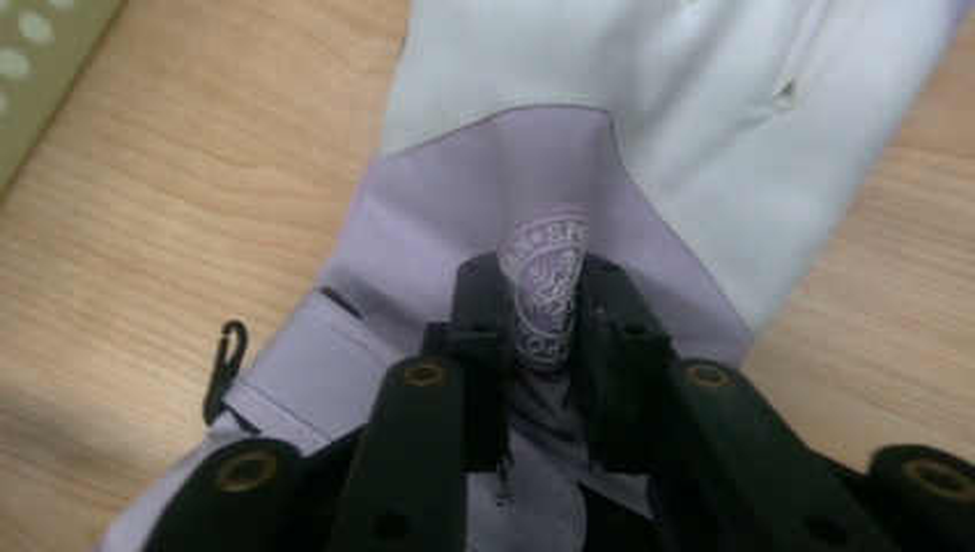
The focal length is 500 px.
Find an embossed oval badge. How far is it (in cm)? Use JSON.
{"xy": [543, 249], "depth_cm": 9.2}
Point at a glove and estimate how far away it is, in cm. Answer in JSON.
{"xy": [654, 134], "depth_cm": 9.9}
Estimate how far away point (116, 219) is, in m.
0.180
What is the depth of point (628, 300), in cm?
8.5
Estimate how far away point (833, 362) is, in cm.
14.7
